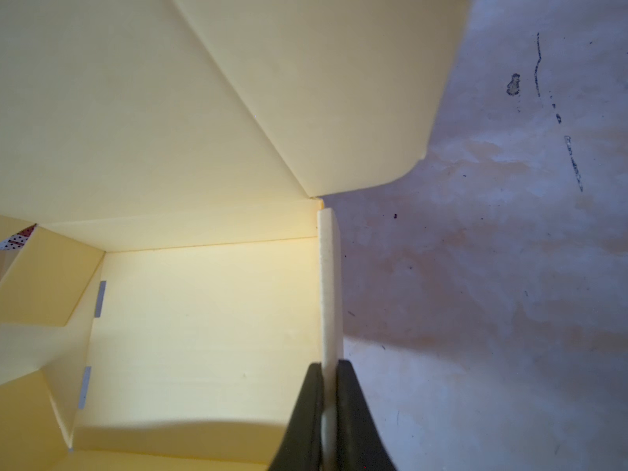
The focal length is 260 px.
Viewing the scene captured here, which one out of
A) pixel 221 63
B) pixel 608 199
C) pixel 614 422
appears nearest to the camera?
pixel 221 63

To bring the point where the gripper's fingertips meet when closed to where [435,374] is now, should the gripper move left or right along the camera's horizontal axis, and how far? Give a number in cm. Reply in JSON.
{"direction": "right", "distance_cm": 7.5}

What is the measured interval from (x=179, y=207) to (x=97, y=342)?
0.116 meters

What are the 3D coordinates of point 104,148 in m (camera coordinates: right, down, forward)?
(-0.053, -0.021, 0.069)

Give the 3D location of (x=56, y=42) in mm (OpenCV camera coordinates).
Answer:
(-41, -29, 43)

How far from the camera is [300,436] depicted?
6.4 centimetres

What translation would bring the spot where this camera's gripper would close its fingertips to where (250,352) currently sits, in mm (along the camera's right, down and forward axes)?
(-37, 8, 45)

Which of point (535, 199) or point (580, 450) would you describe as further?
point (535, 199)

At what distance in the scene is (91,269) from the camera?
0.169 meters

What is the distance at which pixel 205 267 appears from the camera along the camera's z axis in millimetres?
157

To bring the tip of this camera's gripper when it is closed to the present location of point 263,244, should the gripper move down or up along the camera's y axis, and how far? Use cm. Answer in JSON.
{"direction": "up", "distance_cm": 4.4}

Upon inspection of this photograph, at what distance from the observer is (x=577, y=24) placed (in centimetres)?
19.9

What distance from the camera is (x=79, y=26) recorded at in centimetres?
4.0

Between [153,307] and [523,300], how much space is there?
0.732 feet

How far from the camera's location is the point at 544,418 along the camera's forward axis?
0.451 feet

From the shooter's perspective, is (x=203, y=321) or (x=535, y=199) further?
(x=535, y=199)

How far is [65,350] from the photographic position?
0.522ft

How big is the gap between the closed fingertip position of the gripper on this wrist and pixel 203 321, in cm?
8.5

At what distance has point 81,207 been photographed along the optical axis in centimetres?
11.1

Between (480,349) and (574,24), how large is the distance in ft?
0.836

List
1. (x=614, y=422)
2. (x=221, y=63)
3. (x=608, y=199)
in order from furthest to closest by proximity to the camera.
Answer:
(x=608, y=199) → (x=614, y=422) → (x=221, y=63)

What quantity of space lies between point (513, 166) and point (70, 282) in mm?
299

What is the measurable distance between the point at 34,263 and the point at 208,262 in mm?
85

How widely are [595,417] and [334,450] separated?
15.8 cm

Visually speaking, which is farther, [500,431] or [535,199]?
[535,199]

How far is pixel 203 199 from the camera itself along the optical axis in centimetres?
9.6

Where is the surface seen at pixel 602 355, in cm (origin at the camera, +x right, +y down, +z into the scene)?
(15.4, 6.0, 13.4)
